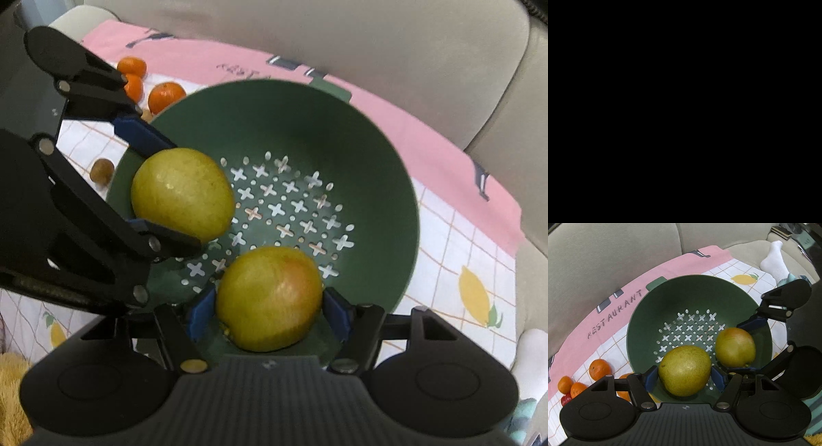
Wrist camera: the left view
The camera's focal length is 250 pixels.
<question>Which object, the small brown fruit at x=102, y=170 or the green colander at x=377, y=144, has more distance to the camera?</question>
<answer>The small brown fruit</answer>
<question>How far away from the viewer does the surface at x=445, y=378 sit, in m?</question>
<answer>0.044 m</answer>
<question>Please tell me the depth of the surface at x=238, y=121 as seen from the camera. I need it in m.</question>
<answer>0.193 m</answer>
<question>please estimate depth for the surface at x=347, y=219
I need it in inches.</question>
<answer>8.4 in</answer>
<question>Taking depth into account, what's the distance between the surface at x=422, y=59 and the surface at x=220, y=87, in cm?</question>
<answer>26.2 cm</answer>
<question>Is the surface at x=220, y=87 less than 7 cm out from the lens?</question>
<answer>No</answer>
